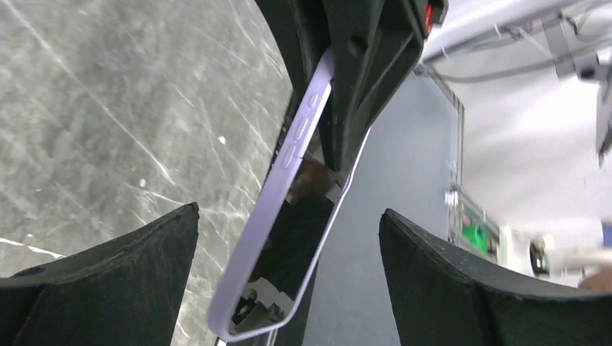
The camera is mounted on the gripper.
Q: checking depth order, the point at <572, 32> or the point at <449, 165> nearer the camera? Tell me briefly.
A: It's the point at <572, 32>.
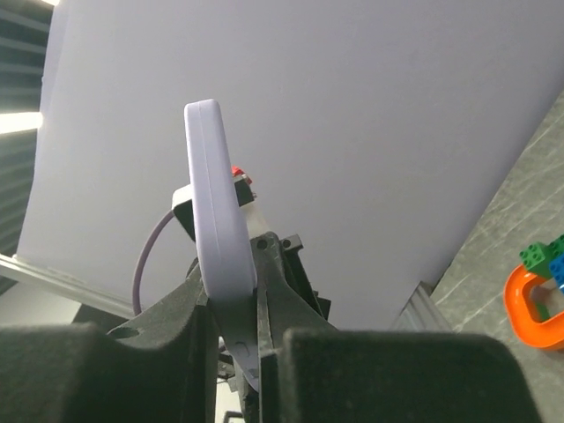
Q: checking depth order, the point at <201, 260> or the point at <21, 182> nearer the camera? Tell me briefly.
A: It's the point at <201, 260>.
